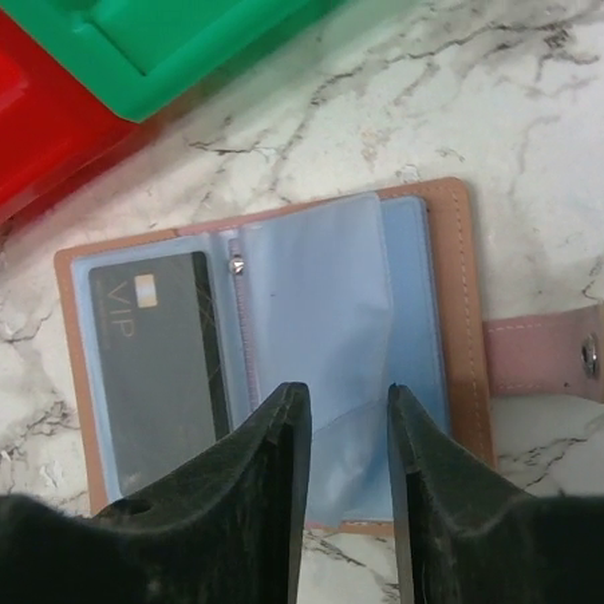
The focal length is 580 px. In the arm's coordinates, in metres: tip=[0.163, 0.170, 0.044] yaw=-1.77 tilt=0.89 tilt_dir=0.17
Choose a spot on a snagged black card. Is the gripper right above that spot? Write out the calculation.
Snagged black card: pixel (153, 302)
Going straight down, the gripper lands at: (379, 385)
Gap right in the picture ≈ -0.085 m
Gap up in the picture ≈ 0.024 m
Picture right, in the arm's axes = (cos(yaw), sin(yaw)) = (cos(-1.77), sin(-1.77)) = (-0.198, -0.980)
Picture up, in the arm's axes = (-sin(yaw), cos(yaw)) = (0.980, -0.198)
Move = gap right × picture right + gap up × picture up = -0.085 × (-0.198, -0.980) + 0.024 × (0.980, -0.198) = (0.040, 0.079) m
Goal = tip + move = (0.163, 0.170) + (0.040, 0.079) = (0.203, 0.249) m
Distance to move = √(0.040² + 0.079²) = 0.089 m
Lined up (within 0.02 m)? 0.089 ≥ 0.02, so no
